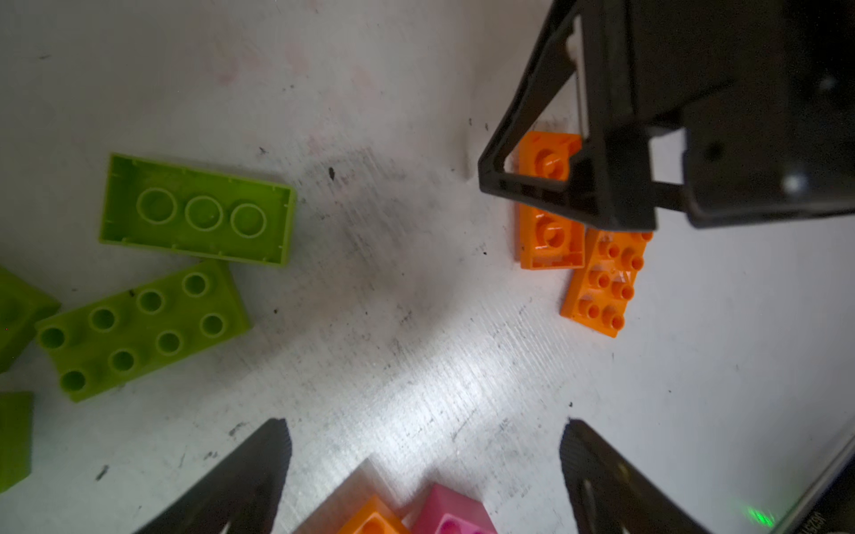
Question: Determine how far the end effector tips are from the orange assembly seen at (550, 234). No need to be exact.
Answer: 4 in

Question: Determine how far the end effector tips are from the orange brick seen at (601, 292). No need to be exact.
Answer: 5 in

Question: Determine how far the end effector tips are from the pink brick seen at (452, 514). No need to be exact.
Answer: 3 in

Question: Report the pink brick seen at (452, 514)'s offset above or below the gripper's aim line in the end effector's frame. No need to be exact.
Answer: 3 in down

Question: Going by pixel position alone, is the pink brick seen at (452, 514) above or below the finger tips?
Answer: below

